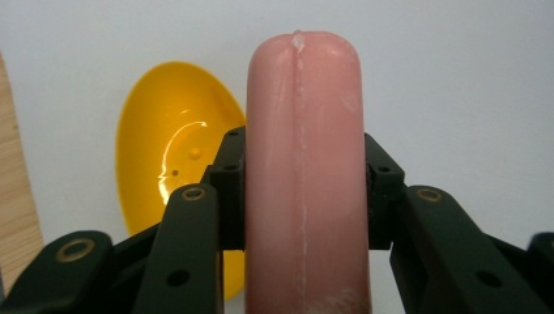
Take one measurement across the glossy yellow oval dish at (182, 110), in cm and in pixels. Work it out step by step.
Real size ≈ 8.0 cm
Edges: (119, 194), (212, 76)
Apparent size = √((212 − 119)² + (194 − 76)²) = 150 px
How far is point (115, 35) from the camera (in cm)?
22.9
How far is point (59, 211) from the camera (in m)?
0.185
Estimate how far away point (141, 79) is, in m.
0.155
